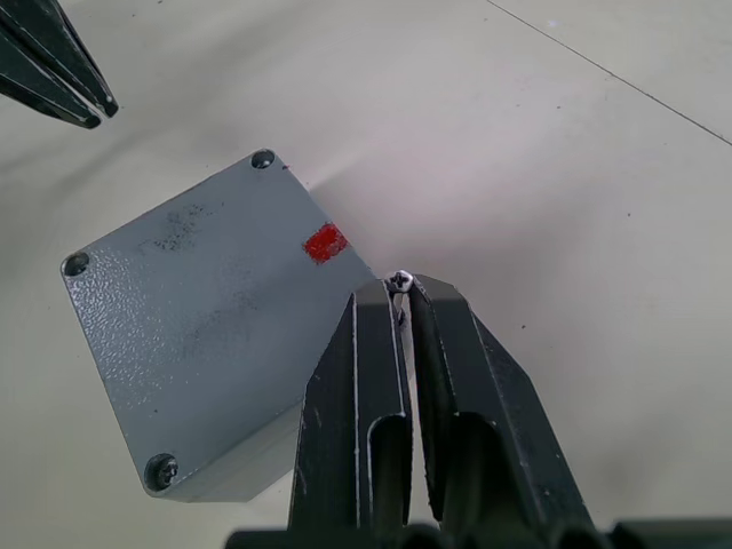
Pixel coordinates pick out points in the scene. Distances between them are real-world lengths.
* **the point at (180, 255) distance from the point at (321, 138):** 4.2 in
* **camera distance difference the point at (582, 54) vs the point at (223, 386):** 4.4 in
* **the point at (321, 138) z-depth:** 8.1 in
